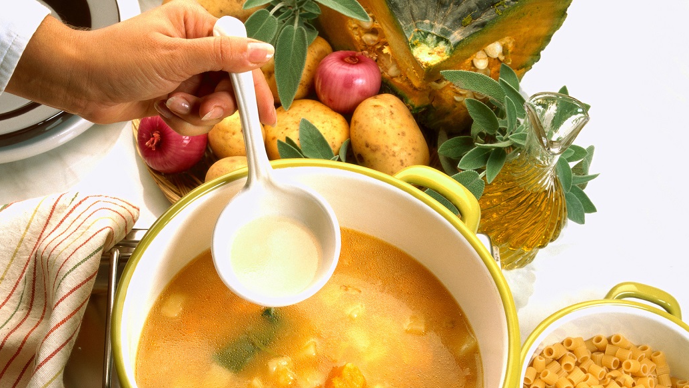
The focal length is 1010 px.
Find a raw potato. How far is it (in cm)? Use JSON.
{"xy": [313, 116], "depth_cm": 77.3}
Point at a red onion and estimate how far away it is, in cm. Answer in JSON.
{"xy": [168, 147], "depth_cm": 77.1}
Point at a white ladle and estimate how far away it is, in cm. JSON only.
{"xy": [272, 215], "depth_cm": 66.7}
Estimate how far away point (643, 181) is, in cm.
86.8
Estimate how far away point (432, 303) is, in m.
0.671
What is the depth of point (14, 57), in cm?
68.7
